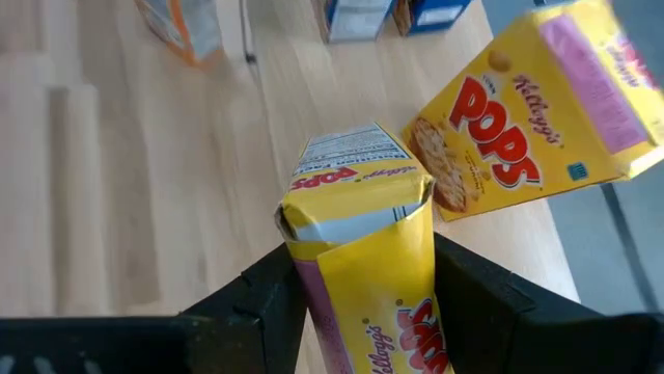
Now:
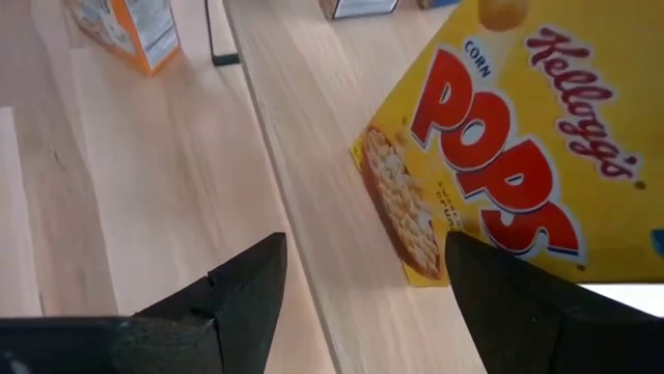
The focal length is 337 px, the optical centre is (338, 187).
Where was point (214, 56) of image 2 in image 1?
[247, 55]
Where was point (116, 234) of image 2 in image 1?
[160, 190]
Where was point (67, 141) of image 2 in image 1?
[131, 116]
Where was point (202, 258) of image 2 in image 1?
[224, 219]
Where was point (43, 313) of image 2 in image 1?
[105, 241]
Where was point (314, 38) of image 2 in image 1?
[312, 57]
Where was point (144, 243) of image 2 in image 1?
[180, 199]
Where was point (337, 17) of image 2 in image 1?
[332, 41]
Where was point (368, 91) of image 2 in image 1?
[347, 99]
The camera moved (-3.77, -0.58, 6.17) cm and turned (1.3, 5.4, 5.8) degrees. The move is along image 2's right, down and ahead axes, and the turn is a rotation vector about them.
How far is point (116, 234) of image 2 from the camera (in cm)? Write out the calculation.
In image 1: (160, 190)
Lens distortion: small
Corrected for the turn = (160, 190) rotated by (-1.3, -5.4, -5.8) degrees = (119, 219)
Disparity in y = 219 − 234 = -15 px
Pixels from centre = 219 − 187 = 32 px
Depth = (focal length × move down − pixels from centre × move ahead) / disparity = (337 × (-0.58) − 32 × 6.17) / (-15) = (-195.46 − 197.44) / (-15) = -392.9 / (-15) = 26.2 cm
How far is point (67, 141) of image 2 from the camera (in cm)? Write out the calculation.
In image 1: (131, 116)
Lens distortion: small
Corrected for the turn = (131, 116) rotated by (-1.3, -5.4, -5.8) degrees = (79, 144)
Disparity in x = 79 − 67 = 12 px
Pixels from centre = 79 − 338 = -259 px
Depth = (focal length × move right − pixels from centre × move ahead) / disparity = (337 × (-3.77) − (-259) × 6.17) / 12 = (-1270.49 − (-1598.03)) / 12 = 327.54 / 12 = 27.3 cm
